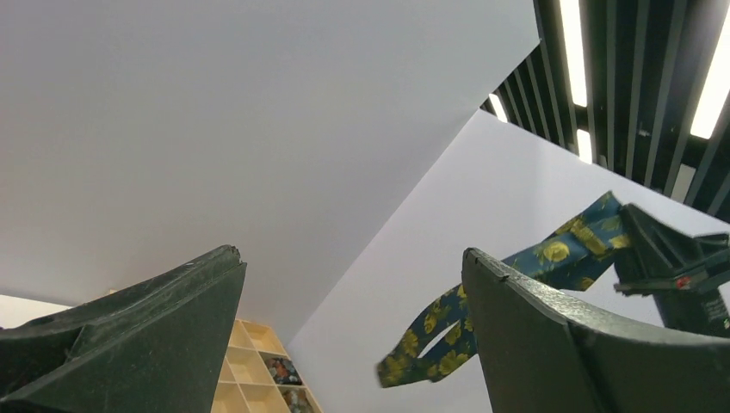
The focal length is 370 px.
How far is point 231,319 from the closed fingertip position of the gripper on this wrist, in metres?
0.051

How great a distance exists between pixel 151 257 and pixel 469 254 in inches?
30.47

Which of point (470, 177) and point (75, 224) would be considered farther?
point (470, 177)

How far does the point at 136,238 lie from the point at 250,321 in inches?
15.88

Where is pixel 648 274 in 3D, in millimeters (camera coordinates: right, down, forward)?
(291, 65, 375)

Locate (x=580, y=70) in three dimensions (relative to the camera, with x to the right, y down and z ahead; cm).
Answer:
(126.5, -81.5, 214.3)

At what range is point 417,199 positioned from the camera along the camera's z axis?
3.620ft

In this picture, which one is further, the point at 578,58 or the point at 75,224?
the point at 578,58

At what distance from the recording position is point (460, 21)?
0.849 meters

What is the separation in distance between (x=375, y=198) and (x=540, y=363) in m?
0.953

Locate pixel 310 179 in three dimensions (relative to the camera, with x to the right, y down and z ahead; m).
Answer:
(-0.123, -0.074, 0.872)

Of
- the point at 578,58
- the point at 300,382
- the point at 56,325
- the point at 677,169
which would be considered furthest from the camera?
the point at 677,169

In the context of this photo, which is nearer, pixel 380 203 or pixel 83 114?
pixel 83 114

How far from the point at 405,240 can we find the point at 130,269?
675 mm

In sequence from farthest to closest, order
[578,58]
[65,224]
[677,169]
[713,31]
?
1. [677,169]
2. [578,58]
3. [713,31]
4. [65,224]

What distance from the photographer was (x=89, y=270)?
0.692 meters

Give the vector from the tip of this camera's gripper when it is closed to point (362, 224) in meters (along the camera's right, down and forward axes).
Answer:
(0.005, 0.022, 0.911)

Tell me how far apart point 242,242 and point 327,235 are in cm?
23.5

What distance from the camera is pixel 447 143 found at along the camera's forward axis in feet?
3.504

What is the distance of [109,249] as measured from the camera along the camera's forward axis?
694 mm

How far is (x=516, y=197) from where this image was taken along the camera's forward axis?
3.093 feet

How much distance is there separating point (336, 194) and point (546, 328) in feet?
2.862

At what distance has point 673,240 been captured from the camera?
386 mm

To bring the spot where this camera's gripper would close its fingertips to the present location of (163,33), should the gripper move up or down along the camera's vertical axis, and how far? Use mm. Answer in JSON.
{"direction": "up", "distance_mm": 290}

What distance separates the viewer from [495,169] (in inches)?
39.47

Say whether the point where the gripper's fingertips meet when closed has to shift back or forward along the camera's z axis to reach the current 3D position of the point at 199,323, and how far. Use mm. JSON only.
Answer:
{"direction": "back", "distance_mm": 39}

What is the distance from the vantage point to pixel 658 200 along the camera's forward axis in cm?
79.0
